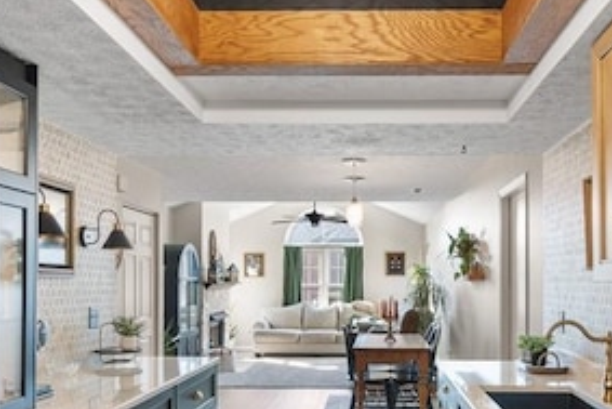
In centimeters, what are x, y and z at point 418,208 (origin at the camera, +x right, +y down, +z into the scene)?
(206, 11, 1128)

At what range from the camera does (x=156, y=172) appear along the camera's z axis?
5.51 m

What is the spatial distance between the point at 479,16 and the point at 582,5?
0.58 meters

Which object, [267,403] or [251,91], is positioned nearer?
[251,91]

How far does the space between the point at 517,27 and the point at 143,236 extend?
366cm

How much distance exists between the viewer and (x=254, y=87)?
10.0 ft

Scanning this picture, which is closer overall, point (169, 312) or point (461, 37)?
point (461, 37)

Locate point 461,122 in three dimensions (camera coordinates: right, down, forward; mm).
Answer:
(822, -415, 3306)

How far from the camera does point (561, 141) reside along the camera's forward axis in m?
3.62

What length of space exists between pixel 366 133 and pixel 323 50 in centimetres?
107

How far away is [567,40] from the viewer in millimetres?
2185

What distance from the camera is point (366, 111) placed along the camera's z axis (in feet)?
10.7

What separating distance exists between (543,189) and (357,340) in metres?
2.26

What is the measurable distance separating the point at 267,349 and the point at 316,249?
268 cm

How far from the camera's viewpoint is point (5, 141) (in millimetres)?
2379

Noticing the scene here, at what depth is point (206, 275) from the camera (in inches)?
379

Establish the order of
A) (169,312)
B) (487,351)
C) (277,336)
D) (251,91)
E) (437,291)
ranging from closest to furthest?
(251,91) → (487,351) → (169,312) → (437,291) → (277,336)

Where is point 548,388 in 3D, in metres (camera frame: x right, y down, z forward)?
(1.00, 0.76, 2.45)

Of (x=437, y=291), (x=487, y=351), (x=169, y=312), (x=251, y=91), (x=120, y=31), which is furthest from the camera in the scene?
(x=437, y=291)

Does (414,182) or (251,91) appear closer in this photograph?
(251,91)

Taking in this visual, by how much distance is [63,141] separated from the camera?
11.3ft

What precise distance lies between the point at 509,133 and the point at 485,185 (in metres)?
3.22

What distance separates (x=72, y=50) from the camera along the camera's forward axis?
7.60 ft
